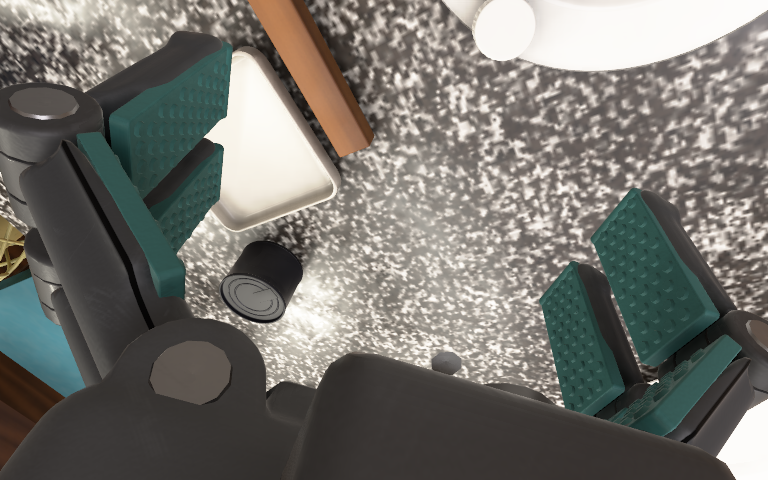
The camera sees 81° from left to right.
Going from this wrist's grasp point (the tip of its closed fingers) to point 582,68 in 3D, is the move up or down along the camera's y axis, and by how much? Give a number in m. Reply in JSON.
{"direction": "up", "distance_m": 0.099}

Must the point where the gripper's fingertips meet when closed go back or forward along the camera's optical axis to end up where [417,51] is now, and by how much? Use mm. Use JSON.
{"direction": "forward", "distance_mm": 194}

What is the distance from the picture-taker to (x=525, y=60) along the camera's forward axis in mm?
301

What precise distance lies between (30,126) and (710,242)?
44.9 cm

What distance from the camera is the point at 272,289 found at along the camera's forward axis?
45.1cm

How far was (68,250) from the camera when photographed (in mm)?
63

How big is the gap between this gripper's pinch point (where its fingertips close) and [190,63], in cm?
6.7

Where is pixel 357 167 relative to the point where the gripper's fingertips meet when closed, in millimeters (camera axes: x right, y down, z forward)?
(-32, -50, 267)

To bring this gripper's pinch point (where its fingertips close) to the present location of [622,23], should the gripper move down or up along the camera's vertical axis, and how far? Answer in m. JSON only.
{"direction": "up", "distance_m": 0.120}

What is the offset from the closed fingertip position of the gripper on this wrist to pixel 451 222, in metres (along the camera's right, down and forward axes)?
(0.054, -0.002, 0.283)

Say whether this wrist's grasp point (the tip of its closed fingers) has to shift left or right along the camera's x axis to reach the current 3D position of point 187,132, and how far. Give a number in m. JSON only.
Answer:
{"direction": "left", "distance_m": 0.053}

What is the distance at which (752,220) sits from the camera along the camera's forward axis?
1.172 feet

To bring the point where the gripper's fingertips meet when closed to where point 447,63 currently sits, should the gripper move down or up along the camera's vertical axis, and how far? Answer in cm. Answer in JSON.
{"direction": "up", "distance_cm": 11.5}

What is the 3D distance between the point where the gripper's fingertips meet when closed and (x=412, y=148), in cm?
25.3

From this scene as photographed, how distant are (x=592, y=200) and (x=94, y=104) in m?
0.372

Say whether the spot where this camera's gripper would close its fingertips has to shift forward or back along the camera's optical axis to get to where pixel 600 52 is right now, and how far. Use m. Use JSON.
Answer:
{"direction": "forward", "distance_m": 0.155}

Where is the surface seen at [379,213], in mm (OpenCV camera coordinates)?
(-4, -25, 429)

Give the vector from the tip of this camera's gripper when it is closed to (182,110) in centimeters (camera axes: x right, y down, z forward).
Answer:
(-5.1, -1.3, -3.9)

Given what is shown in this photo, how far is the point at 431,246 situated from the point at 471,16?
0.697ft

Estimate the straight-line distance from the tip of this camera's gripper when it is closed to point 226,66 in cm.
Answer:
6.0
